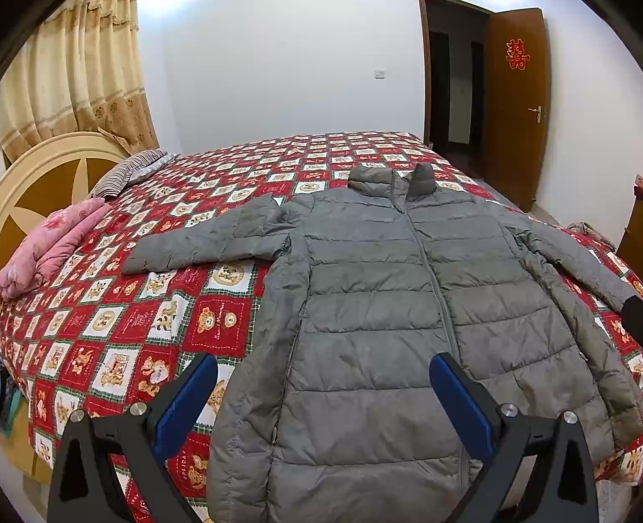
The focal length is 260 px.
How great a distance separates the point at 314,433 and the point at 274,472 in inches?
2.08

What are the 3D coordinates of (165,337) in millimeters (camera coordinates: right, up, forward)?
(-211, -98, 285)

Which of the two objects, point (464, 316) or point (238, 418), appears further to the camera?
point (464, 316)

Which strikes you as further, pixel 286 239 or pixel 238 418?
pixel 286 239

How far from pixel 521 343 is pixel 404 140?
1.152 meters

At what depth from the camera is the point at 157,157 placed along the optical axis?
1349mm

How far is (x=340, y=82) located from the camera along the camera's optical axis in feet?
5.824

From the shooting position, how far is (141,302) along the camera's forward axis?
349 millimetres

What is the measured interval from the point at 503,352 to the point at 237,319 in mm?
319

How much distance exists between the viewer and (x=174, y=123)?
1893 millimetres

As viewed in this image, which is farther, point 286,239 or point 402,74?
point 402,74

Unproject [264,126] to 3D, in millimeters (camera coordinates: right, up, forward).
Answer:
(-501, 1208, 1999)

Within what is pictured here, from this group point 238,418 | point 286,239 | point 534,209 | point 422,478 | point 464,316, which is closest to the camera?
point 422,478

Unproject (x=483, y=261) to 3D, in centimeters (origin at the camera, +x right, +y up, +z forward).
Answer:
(23.2, 0.4, 31.4)

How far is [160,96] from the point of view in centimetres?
160.3

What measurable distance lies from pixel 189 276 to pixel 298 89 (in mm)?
2066

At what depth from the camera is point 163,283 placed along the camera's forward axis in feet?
1.249

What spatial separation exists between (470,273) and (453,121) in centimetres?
398.3

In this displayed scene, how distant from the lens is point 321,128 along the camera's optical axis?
2026mm

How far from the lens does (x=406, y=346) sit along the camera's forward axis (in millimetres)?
236

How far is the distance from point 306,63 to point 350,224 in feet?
6.689

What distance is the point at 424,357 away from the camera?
0.726 feet

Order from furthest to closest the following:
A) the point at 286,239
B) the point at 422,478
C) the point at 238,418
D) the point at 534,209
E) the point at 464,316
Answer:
the point at 534,209, the point at 286,239, the point at 464,316, the point at 238,418, the point at 422,478
